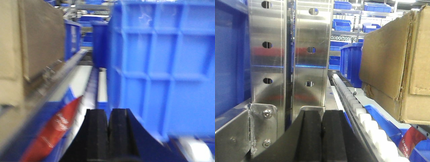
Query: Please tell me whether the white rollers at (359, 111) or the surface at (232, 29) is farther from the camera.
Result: the white rollers at (359, 111)
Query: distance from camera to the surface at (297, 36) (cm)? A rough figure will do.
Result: ~22 cm
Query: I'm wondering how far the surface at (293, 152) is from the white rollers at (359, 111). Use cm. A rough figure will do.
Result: ~34 cm
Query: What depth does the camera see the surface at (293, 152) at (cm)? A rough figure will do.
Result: ~7 cm
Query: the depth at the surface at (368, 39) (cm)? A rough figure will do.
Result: ~53 cm
